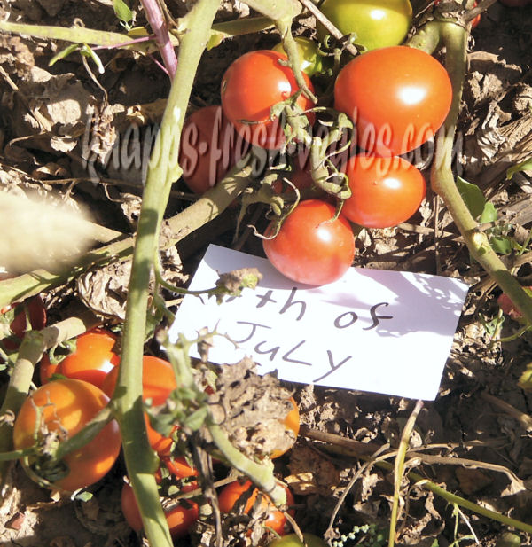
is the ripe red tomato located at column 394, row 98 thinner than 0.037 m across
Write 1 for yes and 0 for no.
0
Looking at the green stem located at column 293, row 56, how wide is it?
Around 0.006 m across.
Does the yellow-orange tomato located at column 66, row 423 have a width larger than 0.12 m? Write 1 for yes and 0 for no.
0
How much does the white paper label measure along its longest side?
0.163 m.
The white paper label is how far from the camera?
The camera is 0.573 m from the white paper label.
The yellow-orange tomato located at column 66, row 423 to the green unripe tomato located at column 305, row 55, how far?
0.240 m or so.
